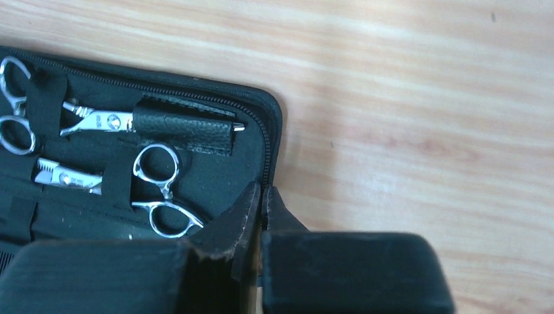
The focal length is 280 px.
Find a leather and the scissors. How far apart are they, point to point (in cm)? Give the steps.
Leather: pixel (179, 125), depth ~ 14.5 cm
Scissors: pixel (164, 184), depth ~ 15.8 cm
Gap in the image plane ~ 3.4 cm
Depth gap = 15.8 - 14.5 = 1.3 cm
Total distance = sqrt(gap in the image plane**2 + depth gap**2) = sqrt(3.4**2 + 1.3**2) = 3.6 cm
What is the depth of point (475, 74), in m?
0.127
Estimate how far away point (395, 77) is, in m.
0.133
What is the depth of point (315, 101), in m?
0.142
